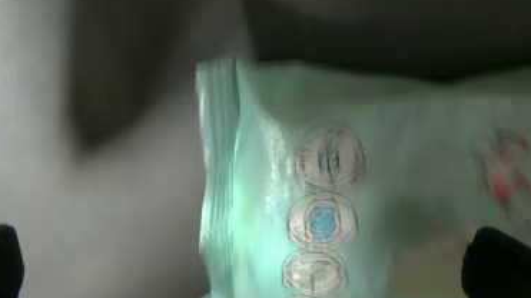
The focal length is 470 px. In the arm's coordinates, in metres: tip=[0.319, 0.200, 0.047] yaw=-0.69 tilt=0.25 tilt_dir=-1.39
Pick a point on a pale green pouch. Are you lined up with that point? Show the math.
Pale green pouch: pixel (368, 165)
Spot straight below the gripper: (228, 219)
Offset right in the picture ≈ 0.030 m
Offset up in the picture ≈ 0.012 m
Picture right, in the arm's axes = (cos(yaw), sin(yaw)) = (cos(-0.69), sin(-0.69)) = (0.771, -0.637)
Picture up, in the arm's axes = (-sin(yaw), cos(yaw)) = (0.637, 0.771)
Move = offset right × picture right + offset up × picture up = 0.030 × (0.771, -0.637) + 0.012 × (0.637, 0.771) = (0.031, -0.010) m
Goal = tip + move = (0.319, 0.200) + (0.031, -0.010) = (0.350, 0.190) m
Length of the move = √(0.031² + (-0.010)²) = 0.033 m
Lined up (within 0.02 m)? 0.033 ≥ 0.02, so no
